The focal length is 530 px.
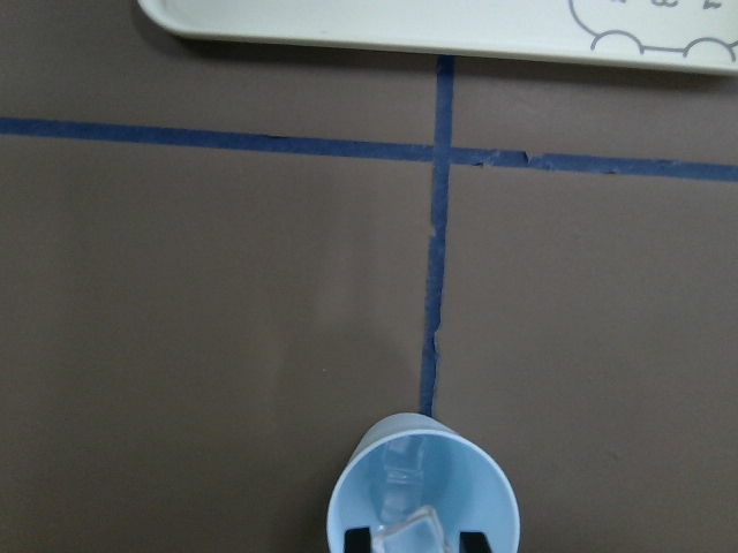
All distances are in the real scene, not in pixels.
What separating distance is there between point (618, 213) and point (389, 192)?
13.2cm

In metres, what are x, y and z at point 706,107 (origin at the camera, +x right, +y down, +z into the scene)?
(0.195, -0.097, 0.309)

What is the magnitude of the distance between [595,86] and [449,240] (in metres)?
0.124

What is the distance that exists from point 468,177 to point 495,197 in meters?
0.019

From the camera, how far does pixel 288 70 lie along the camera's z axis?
306mm

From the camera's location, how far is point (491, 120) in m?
0.307

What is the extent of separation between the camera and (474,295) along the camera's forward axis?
302 millimetres

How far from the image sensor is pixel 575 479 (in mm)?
298

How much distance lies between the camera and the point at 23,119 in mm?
302

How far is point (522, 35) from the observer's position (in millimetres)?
308

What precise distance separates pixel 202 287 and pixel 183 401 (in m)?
0.064

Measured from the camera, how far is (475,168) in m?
0.305

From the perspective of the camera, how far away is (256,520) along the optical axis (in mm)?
294

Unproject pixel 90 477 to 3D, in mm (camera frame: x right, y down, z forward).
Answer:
(-154, 112, 293)

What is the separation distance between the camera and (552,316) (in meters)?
0.302

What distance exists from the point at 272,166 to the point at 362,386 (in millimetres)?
135

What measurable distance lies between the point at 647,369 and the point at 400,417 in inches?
5.65

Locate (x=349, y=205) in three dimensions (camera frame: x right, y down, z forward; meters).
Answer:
(-0.012, -0.039, 0.303)
